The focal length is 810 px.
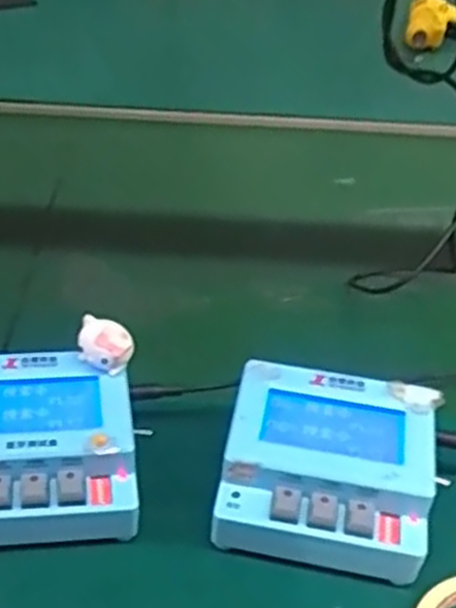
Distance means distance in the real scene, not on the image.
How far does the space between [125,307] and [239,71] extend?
0.775m

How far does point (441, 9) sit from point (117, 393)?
741 mm

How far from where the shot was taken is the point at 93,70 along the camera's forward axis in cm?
114.0

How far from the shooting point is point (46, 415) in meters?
0.402

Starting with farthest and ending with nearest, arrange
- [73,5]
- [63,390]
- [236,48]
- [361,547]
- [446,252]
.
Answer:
1. [236,48]
2. [73,5]
3. [446,252]
4. [63,390]
5. [361,547]

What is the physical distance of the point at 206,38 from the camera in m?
1.218

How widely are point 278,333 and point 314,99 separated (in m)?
0.833

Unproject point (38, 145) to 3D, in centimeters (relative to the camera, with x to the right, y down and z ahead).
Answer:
(-19.7, -16.3, 85.7)

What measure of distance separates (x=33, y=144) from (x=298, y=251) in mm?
371

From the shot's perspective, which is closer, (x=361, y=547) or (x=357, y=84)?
(x=361, y=547)

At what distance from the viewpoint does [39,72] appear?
42.81 inches

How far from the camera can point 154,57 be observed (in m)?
1.183

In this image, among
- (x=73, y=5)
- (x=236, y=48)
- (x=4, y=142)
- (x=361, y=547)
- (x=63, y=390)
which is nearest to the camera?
(x=361, y=547)

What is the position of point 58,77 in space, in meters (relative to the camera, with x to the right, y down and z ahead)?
(-0.227, -0.298, 1.113)

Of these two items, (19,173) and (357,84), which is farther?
(357,84)

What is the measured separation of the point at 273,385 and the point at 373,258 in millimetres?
215

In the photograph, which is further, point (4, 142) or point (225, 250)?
point (4, 142)

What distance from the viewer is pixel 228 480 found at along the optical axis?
0.393 m

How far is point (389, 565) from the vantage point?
14.95 inches

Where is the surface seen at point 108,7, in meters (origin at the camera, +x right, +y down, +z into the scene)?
(-0.156, -0.379, 1.099)

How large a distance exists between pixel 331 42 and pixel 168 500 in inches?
40.90

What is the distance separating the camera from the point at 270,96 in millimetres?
1310

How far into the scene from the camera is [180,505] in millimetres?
414
